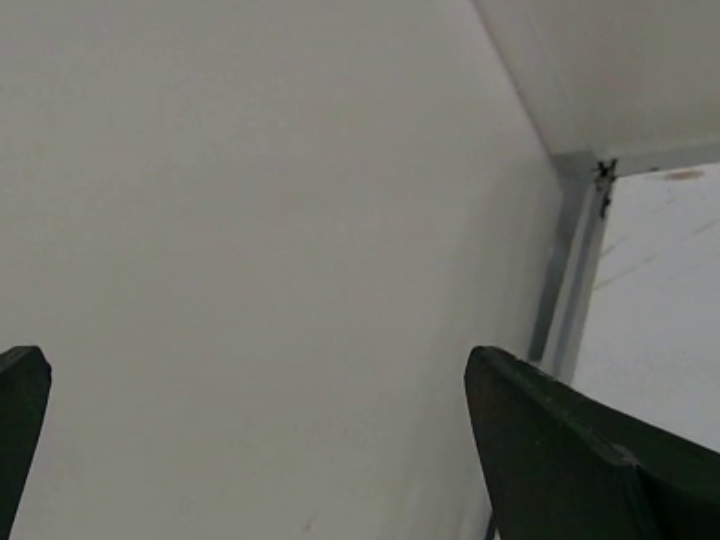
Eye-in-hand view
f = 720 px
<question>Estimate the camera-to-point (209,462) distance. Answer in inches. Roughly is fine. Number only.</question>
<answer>14</answer>
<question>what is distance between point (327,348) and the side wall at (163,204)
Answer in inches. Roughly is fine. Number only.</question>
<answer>6</answer>
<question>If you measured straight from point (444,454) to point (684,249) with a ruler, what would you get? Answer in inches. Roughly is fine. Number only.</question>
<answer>10</answer>
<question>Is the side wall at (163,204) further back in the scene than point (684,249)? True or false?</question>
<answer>false</answer>
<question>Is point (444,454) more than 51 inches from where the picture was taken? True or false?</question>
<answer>false</answer>
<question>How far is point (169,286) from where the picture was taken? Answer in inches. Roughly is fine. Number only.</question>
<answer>14</answer>
